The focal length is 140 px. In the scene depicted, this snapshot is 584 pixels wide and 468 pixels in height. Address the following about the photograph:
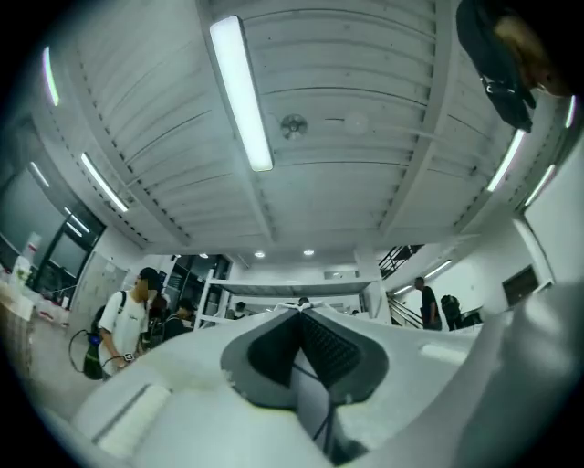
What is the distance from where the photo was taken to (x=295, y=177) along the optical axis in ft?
4.95

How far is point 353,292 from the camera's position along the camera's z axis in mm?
1706

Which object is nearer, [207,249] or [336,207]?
[336,207]

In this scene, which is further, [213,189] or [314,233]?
[314,233]

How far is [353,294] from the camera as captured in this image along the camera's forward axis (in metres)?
1.81

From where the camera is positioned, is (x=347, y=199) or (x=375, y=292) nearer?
(x=375, y=292)

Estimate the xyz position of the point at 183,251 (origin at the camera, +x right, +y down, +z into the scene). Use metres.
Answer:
(-2.535, 0.298, 2.575)

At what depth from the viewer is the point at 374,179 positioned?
57.71 inches

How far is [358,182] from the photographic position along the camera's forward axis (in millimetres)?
1517

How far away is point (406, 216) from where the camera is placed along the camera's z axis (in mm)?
1913

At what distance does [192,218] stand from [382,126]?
9.702 ft

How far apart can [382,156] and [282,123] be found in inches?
44.47

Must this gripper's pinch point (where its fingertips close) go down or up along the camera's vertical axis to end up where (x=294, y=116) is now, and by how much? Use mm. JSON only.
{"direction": "up", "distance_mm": 855}

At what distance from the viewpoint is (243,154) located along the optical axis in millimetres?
1123

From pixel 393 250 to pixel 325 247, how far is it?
4.25 metres

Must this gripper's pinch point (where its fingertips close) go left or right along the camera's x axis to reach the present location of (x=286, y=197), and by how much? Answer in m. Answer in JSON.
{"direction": "left", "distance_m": 0.137}

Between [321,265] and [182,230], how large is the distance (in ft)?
19.91

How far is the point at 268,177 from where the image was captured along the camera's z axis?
1.51 m

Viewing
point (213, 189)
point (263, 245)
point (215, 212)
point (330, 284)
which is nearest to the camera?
point (330, 284)

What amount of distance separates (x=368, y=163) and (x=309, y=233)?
4.575 ft

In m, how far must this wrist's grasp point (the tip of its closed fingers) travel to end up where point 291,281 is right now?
1.36

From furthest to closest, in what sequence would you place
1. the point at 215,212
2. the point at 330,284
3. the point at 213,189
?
the point at 215,212, the point at 213,189, the point at 330,284

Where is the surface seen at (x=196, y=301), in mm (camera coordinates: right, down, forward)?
(-4211, 2634, 4742)

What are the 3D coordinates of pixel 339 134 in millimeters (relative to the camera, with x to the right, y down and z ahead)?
(407, -982, 1090)

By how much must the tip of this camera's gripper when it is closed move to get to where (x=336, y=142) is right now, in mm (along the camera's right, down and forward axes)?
(375, -993, 1043)

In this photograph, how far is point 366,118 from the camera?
28.91 inches

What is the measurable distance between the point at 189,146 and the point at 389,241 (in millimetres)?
3097
